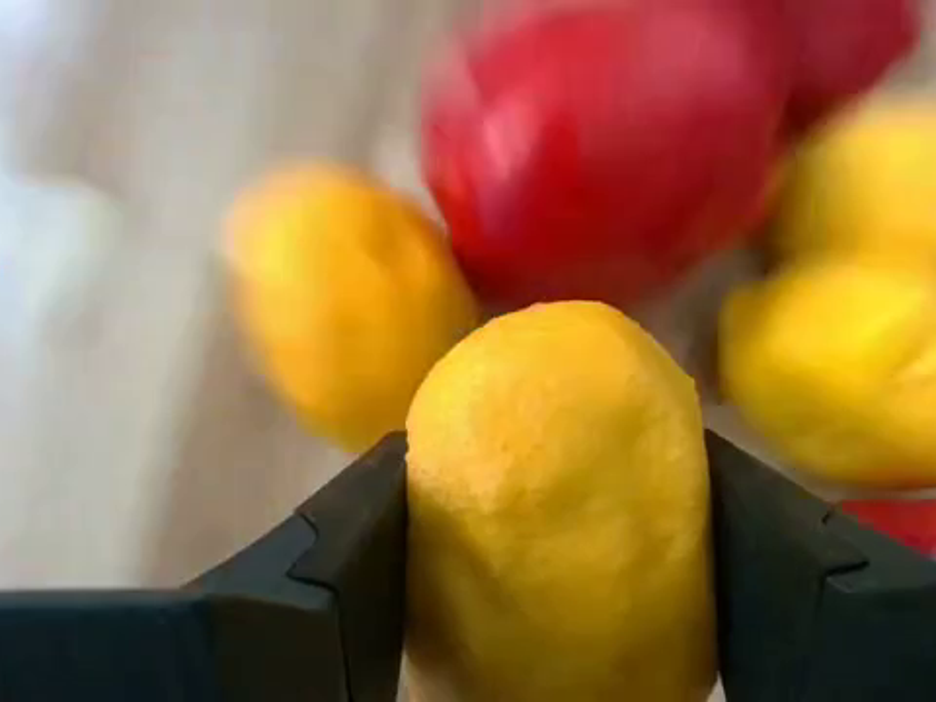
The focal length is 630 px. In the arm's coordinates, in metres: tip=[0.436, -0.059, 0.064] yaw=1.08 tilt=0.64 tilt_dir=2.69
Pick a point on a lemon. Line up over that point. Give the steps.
Lemon: at (556, 511)
Going straight down, the gripper lands at: (546, 466)
Offset right in the picture ≈ -0.001 m
Offset up in the picture ≈ -0.009 m
Picture right, in the arm's axes = (cos(yaw), sin(yaw)) = (cos(1.08), sin(1.08)) = (0.471, 0.882)
Picture up, in the arm's axes = (-sin(yaw), cos(yaw)) = (-0.882, 0.471)
Move = offset right × picture right + offset up × picture up = -0.001 × (0.471, 0.882) + (-0.009) × (-0.882, 0.471) = (0.007, -0.005) m
New position = tip + move = (0.436, -0.059) + (0.007, -0.005) = (0.443, -0.064) m
Length of the move = √(0.007² + (-0.005)²) = 0.009 m
Already lined up (within 0.02 m)? 0.009 < 0.02, so yes
